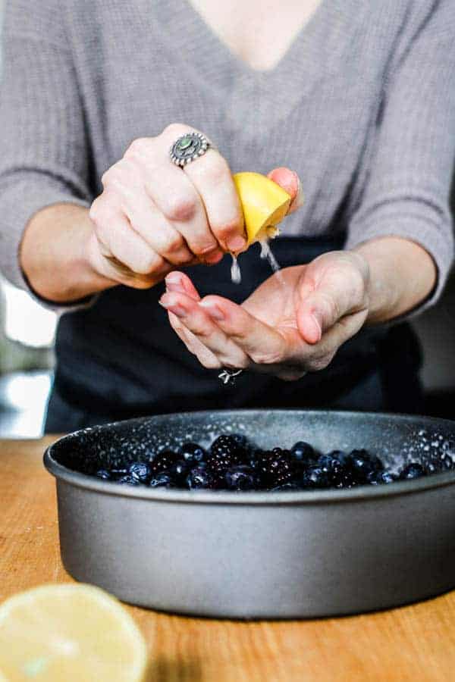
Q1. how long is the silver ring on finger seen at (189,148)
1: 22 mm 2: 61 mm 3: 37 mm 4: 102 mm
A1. 1: 22 mm

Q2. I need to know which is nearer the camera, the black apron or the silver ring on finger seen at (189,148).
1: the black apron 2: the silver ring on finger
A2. 2: the silver ring on finger

